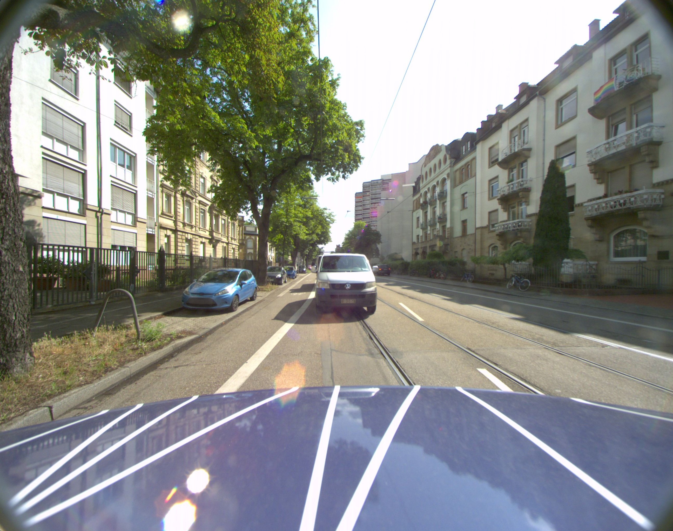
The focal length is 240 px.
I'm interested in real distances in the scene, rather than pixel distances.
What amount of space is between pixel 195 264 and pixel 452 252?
100 ft

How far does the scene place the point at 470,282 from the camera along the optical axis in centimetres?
1920

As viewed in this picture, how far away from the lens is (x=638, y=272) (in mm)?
13335

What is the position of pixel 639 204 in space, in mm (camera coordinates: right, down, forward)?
(16047, -3365, 12585)

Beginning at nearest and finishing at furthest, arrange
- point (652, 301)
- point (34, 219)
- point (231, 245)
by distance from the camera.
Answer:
1. point (652, 301)
2. point (34, 219)
3. point (231, 245)

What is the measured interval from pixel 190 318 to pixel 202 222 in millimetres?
24431

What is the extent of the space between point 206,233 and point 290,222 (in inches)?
470

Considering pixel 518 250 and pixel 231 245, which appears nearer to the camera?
pixel 518 250

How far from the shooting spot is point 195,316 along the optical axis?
789 cm

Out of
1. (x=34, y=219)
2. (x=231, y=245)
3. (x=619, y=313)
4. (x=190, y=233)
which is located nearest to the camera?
(x=619, y=313)

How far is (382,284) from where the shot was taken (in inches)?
763

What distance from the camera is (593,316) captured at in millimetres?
7884

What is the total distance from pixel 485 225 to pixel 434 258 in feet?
21.1

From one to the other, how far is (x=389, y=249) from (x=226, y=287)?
6260 cm

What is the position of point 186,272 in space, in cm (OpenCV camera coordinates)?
(-906, 29, 1410)

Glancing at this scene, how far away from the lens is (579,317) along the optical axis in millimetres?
7772

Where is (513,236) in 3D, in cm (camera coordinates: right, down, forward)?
(1641, -297, 2206)

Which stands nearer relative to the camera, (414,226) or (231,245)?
(231,245)

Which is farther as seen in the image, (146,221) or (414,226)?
(414,226)

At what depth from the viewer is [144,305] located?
29.5ft

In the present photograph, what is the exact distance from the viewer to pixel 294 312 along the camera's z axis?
27.4 ft

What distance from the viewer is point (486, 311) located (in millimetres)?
8396

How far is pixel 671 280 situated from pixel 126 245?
32.3m
